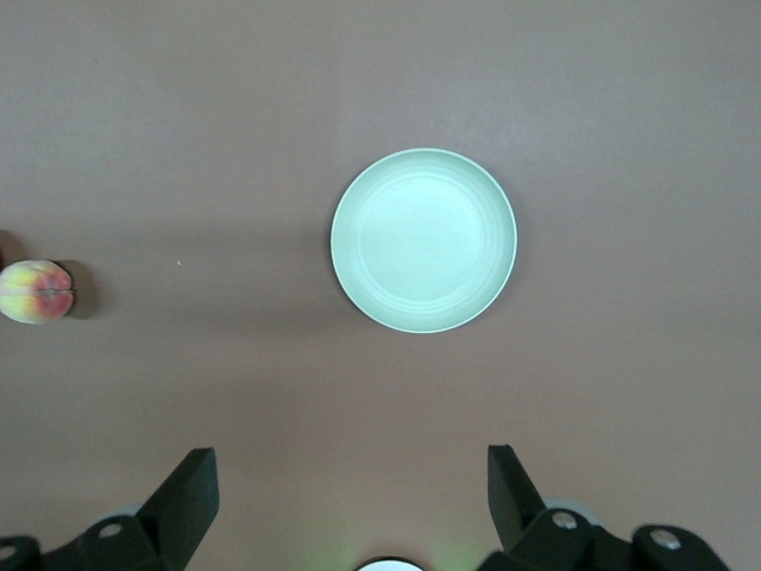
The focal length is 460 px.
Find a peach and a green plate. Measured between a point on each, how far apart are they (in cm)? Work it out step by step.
Peach: at (36, 288), depth ≈ 54.3 cm
Green plate: at (423, 237), depth ≈ 56.7 cm
Offset across the image ≈ 46.8 cm
Depth offset = 56.7 - 54.3 = 2.4 cm
Straight-line distance = √(offset across the image² + depth offset²) = √(46.8² + 2.4²) = 46.9 cm
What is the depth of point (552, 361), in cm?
60.4
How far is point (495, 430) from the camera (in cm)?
63.0
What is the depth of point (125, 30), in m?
0.530
